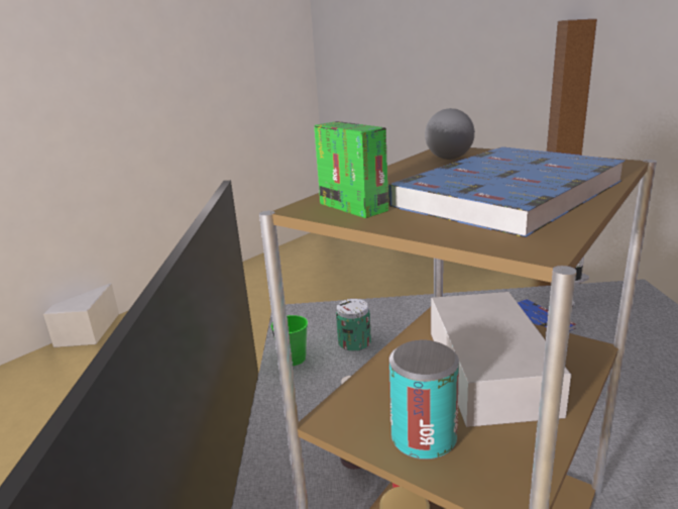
1. How far into the scene is the ball at (449, 133), counting from the camera, in millimetres? Number only.
670
2. Which is further off, point (513, 410) or the box at (352, 168)?
point (513, 410)
3. Distance from camera: which is greater, point (167, 441) or the can at (424, 398)?
point (167, 441)
